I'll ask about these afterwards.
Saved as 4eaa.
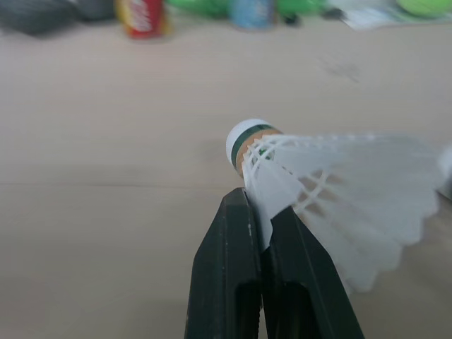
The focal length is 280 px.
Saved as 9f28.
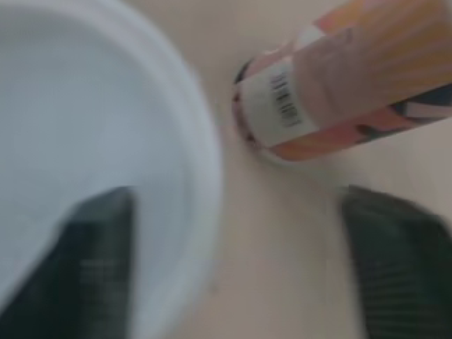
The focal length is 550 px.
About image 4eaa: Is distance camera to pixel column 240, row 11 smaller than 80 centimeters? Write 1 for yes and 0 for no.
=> 1
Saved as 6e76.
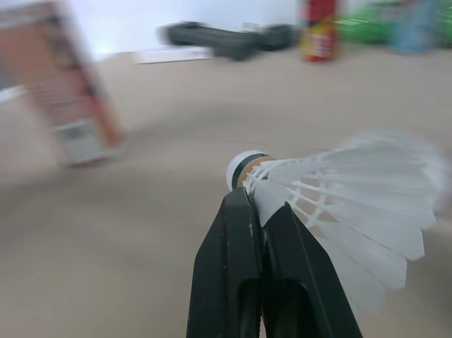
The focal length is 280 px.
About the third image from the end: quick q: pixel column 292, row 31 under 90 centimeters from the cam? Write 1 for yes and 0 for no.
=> 1
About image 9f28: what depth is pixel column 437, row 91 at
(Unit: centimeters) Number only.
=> 20.4
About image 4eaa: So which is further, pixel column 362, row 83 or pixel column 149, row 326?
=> pixel column 362, row 83
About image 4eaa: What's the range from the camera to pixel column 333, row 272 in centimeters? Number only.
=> 6.2
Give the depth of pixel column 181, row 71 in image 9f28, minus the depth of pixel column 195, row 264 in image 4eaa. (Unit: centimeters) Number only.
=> 3.8
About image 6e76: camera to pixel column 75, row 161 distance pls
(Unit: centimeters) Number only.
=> 27.9
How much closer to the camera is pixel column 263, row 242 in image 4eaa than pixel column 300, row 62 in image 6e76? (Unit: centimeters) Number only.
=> 36.4
